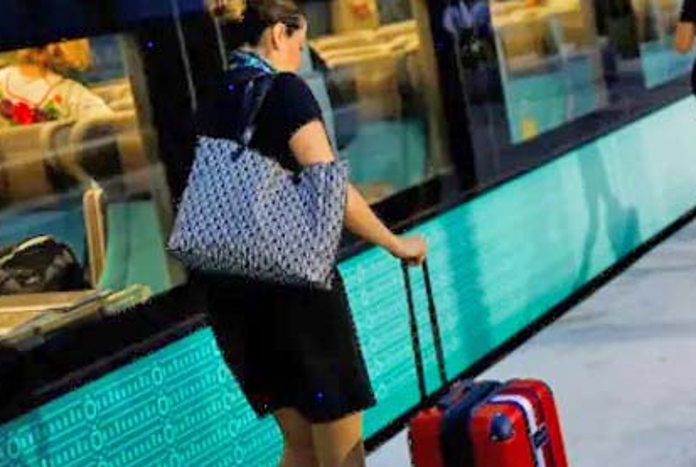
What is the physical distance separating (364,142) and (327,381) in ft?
8.17

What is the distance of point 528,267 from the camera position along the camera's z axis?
699cm

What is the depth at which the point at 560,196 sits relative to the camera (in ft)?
24.2

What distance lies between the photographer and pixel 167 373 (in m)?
4.64

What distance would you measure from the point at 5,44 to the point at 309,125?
44.2 inches

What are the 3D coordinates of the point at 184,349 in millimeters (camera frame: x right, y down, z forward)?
(-527, 378, 4730)

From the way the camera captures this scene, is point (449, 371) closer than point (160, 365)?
No

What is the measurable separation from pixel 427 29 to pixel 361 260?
4.40 feet

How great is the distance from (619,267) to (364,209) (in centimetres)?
466

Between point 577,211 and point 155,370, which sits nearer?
point 155,370

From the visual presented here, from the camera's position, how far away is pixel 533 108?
7283mm

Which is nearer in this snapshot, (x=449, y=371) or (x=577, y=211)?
(x=449, y=371)

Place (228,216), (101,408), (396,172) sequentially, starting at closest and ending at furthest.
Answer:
(228,216)
(101,408)
(396,172)

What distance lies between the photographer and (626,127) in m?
8.33

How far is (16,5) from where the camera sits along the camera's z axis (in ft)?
13.8

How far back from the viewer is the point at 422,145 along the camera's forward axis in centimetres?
635

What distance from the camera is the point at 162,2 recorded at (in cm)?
475

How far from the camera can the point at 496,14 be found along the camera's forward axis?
23.0 feet

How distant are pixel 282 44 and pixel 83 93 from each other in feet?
3.58

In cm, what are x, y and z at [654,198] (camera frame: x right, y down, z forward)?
(189, -22, 868)

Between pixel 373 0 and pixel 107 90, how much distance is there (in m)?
1.69

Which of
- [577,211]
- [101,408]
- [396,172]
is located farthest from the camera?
[577,211]

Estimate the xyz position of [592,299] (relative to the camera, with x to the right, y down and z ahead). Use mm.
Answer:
(1292, 349, 7480)
